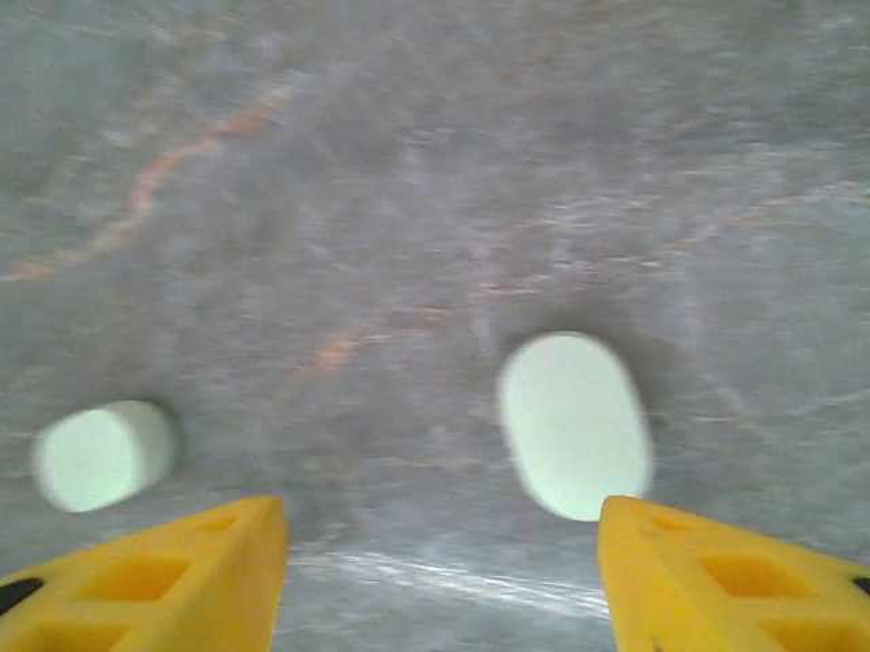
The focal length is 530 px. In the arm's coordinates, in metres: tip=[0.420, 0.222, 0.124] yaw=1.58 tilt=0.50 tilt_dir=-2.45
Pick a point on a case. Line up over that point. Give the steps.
Case: pixel (574, 424)
Spot straight below the gripper: (522, 416)
Error right in the picture ≈ 0.016 m
Error up in the picture ≈ -0.001 m
Picture right, in the arm's axes = (cos(yaw), sin(yaw)) = (cos(1.58), sin(1.58)) = (-0.009, 1.000)
Picture up, in the arm's axes = (-sin(yaw), cos(yaw)) = (-1.000, -0.009)
Move = error right × picture right + error up × picture up = 0.016 × (-0.009, 1.000) + (-0.001) × (-1.000, -0.009) = (0.001, 0.016) m
Goal = tip + move = (0.420, 0.222) + (0.001, 0.016) = (0.421, 0.238) m
Length of the move = √(0.001² + 0.016²) = 0.016 m
Lined up before moving (within 0.02 m)? 0.016 < 0.02, so yes
